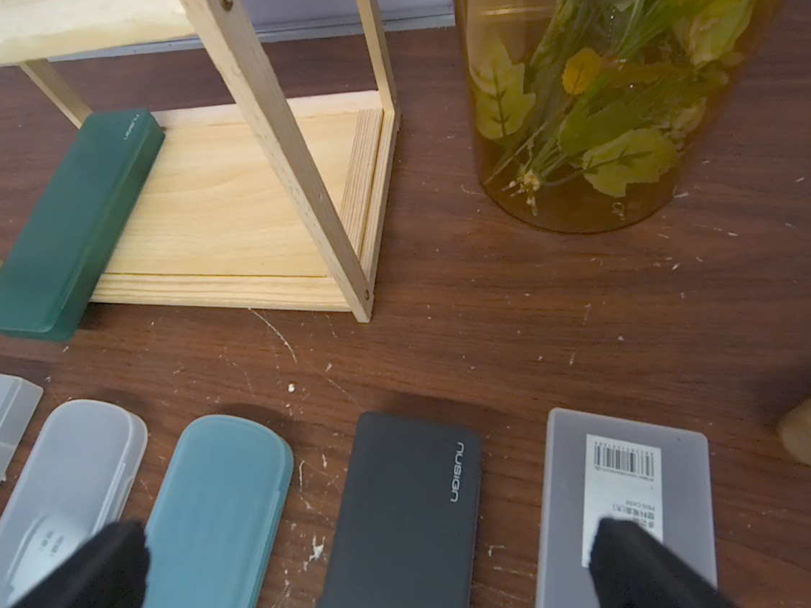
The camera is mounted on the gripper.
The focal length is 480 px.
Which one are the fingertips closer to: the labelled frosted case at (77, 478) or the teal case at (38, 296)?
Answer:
the labelled frosted case
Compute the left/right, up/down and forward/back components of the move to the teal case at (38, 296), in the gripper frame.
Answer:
left 23.8 cm, down 9.1 cm and forward 26.0 cm
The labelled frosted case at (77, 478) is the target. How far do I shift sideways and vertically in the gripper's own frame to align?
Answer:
left 17.9 cm and down 16.7 cm
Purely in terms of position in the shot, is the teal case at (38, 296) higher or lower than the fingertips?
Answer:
higher
